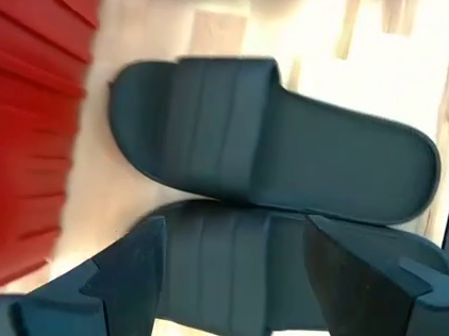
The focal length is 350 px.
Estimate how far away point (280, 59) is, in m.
0.286
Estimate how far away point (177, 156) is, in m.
0.264
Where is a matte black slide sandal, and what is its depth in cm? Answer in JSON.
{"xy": [238, 141], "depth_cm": 24.4}
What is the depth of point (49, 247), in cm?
31.1
